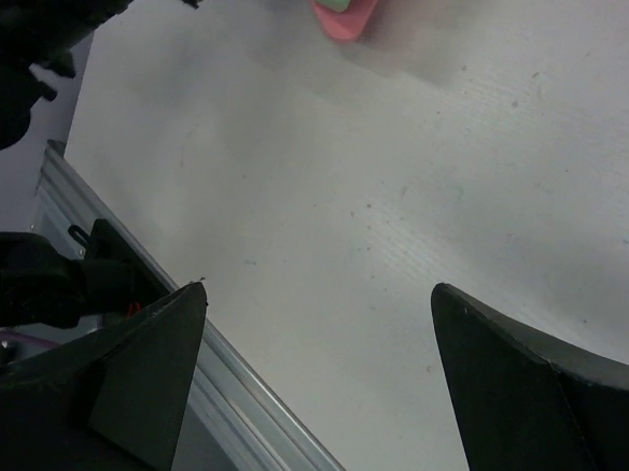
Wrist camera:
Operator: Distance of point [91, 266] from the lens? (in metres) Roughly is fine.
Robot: Close to 0.45 meters.
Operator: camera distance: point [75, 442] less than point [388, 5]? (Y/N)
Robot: Y
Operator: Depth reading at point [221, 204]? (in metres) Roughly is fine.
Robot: 0.41 meters from the camera.
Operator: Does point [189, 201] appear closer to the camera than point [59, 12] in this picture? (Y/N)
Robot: N
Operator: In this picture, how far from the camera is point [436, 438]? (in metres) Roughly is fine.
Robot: Around 0.28 meters.
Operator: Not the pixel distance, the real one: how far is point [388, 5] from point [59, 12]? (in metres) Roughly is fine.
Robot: Somewhere around 0.22 meters.
